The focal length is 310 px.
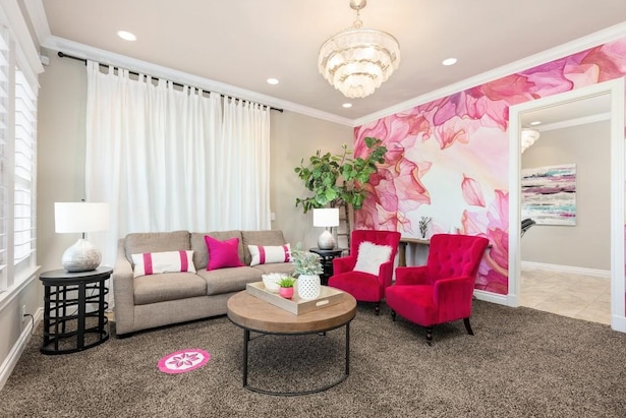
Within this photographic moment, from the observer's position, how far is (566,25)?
295 cm

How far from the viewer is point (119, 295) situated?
2.78 meters

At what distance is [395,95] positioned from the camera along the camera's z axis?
4.71m

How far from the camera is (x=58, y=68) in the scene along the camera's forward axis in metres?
3.35

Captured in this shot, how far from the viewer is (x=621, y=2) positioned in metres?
2.62

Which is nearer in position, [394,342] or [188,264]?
[394,342]

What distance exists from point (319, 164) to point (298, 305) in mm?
3170

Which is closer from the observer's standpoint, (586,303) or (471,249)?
(471,249)

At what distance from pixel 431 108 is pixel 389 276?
2.71 metres

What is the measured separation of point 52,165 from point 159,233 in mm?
1257

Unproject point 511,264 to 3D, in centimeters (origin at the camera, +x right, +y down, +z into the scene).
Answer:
(242, 68, 377)

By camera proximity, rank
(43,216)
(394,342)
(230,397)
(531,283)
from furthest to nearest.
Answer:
(531,283)
(43,216)
(394,342)
(230,397)

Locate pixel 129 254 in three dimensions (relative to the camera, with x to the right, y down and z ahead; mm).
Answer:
(-1976, 495, 3380)

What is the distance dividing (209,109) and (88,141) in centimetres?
147

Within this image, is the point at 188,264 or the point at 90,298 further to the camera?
the point at 188,264

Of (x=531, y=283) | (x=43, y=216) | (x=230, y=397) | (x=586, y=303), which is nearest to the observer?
(x=230, y=397)

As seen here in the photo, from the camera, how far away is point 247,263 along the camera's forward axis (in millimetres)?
4001

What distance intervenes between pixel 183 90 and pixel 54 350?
10.2 feet

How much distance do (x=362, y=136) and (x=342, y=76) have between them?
339 centimetres

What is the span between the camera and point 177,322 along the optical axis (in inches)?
121

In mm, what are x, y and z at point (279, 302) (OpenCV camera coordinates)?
(-236, 663, 2203)

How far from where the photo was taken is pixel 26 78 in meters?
2.73

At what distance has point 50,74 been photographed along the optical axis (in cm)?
331
